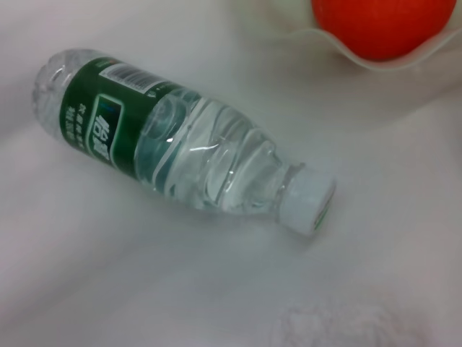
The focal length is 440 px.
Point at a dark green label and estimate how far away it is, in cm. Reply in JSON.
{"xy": [137, 126], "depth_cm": 22.4}
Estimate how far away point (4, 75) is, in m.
0.336
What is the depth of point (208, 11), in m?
0.326
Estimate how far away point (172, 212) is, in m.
0.263
